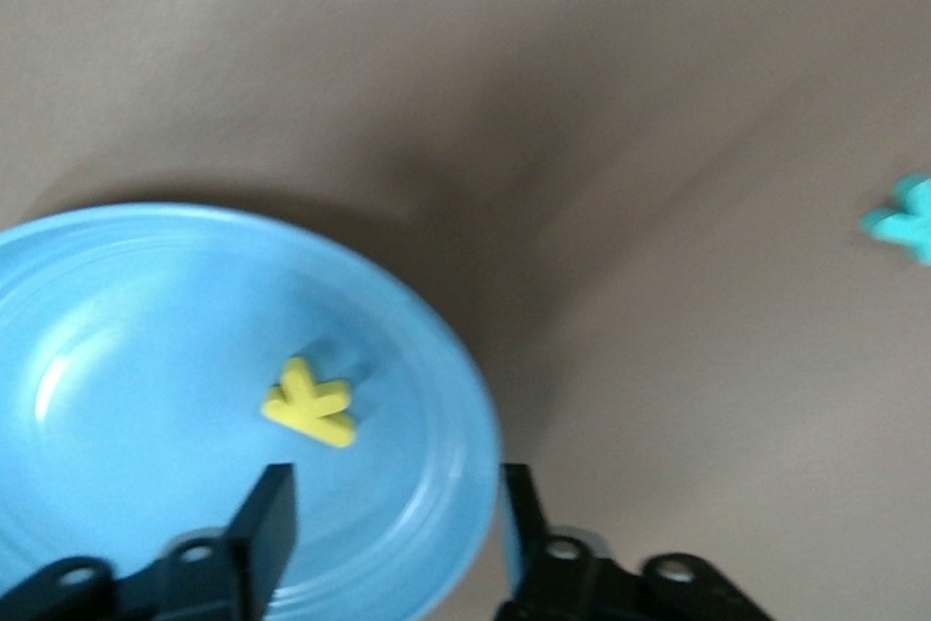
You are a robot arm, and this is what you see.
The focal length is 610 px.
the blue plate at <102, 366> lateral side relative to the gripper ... Left
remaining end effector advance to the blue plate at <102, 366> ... 3.7 cm
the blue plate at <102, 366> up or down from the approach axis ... Up
